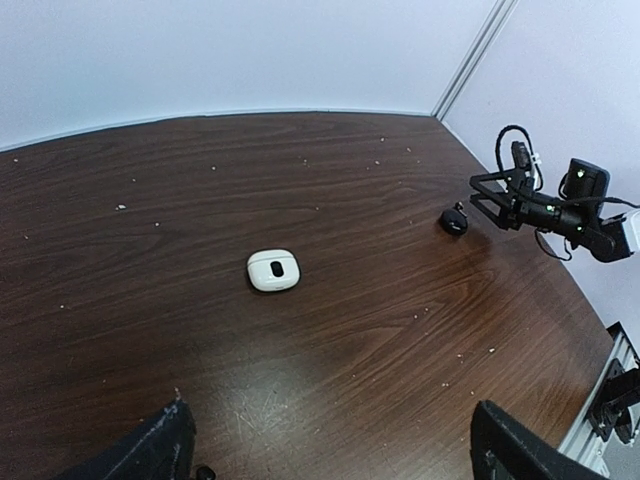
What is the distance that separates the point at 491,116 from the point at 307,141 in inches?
19.86

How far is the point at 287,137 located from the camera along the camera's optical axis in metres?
0.532

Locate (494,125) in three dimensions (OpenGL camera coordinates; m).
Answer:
(0.412, 0.310, -0.732)

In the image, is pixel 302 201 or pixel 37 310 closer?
pixel 37 310

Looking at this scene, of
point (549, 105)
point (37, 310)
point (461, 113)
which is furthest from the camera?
point (461, 113)

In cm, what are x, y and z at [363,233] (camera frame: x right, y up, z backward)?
(4.7, 2.2, -45.4)

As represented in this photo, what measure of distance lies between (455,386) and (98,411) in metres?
0.372

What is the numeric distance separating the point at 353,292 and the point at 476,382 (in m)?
0.191

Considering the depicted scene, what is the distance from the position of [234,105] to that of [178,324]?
0.408m

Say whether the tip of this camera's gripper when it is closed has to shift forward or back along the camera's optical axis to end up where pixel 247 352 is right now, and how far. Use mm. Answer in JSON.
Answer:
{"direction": "forward", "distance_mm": 213}

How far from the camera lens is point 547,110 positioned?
60.8cm

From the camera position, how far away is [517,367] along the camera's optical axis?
39.8cm

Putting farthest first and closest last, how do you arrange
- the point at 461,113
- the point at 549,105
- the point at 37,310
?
the point at 461,113 → the point at 549,105 → the point at 37,310

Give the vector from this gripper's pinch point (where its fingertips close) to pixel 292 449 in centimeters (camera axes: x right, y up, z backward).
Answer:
(-3.4, -12.4, -17.0)

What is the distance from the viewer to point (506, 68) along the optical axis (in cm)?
65.8

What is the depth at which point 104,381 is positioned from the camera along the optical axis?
23.9 centimetres

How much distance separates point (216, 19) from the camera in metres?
0.401

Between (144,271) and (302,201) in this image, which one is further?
(302,201)

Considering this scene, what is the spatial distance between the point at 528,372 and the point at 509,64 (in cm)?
68.5

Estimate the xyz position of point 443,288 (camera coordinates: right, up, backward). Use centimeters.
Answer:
(15.6, -5.3, -44.0)

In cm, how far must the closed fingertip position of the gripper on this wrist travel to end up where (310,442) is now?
21.7

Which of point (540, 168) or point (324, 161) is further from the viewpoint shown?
point (540, 168)

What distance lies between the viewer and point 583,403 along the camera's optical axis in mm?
394

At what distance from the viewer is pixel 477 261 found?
50.2 centimetres

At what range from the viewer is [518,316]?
46.0 cm

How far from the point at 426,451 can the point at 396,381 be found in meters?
0.084

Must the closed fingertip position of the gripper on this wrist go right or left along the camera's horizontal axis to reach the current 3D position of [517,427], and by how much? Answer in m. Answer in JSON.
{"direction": "right", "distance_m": 0.049}
